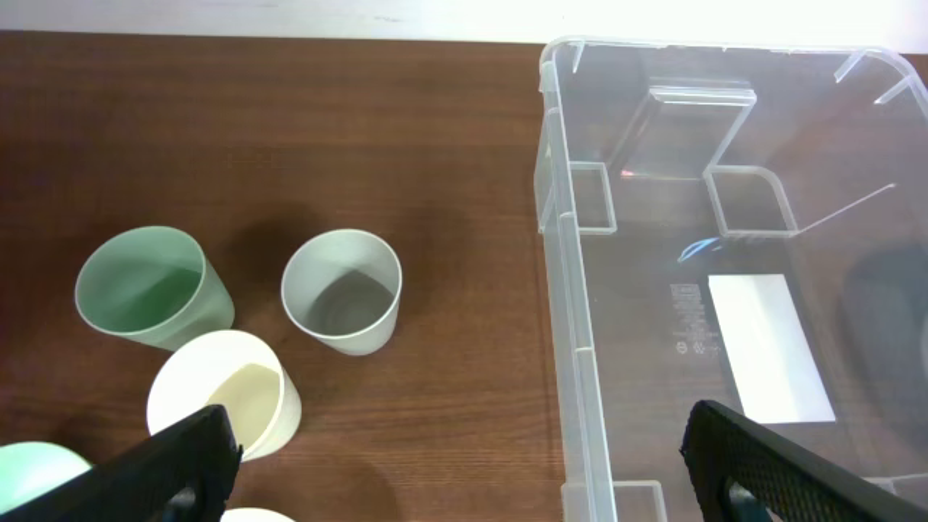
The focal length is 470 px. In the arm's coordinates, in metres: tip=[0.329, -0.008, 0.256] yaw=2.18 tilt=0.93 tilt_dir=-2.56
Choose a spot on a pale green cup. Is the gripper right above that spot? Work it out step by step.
Pale green cup: pixel (152, 297)
Going straight down, the gripper lands at: (444, 482)
Error right in the picture ≈ -0.227 m
Error up in the picture ≈ 0.123 m
Picture right, in the arm's axes = (cos(yaw), sin(yaw)) = (cos(2.18), sin(2.18)) = (-0.572, 0.820)
Picture up, in the arm's axes = (-sin(yaw), cos(yaw)) = (-0.820, -0.572)
Move = error right · picture right + error up · picture up = -0.227 · (-0.572, 0.820) + 0.123 · (-0.820, -0.572) = (0.029, -0.256) m
New position = tip + move = (0.329, -0.008) + (0.029, -0.256) = (0.358, -0.264) m
Length of the move = √(0.029² + (-0.256)²) = 0.258 m
Lined up (within 0.02 m)? 0.258 ≥ 0.02, so no
